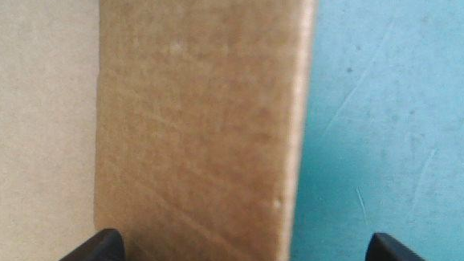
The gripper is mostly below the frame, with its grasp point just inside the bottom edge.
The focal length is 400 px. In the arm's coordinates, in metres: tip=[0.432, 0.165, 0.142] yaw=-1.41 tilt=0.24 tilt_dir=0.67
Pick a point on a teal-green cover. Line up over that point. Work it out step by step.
Teal-green cover: pixel (400, 157)
Going straight down, the gripper lands at: (244, 258)
Error right in the picture ≈ 0.061 m
Error up in the picture ≈ 0.025 m
Picture right, in the arm's axes = (cos(yaw), sin(yaw)) = (cos(-1.41), sin(-1.41)) = (0.160, -0.987)
Picture up, in the arm's axes = (-sin(yaw), cos(yaw)) = (0.987, 0.160)
Move = error right · picture right + error up · picture up = 0.061 · (0.160, -0.987) + 0.025 · (0.987, 0.160) = (0.034, -0.056) m
Target = tip + move = (0.432, 0.165) + (0.034, -0.056) = (0.466, 0.109) m
Length of the move = √(0.034² + (-0.056)²) = 0.066 m
Lined up already (within 0.02 m)? 0.066 ≥ 0.02, so no
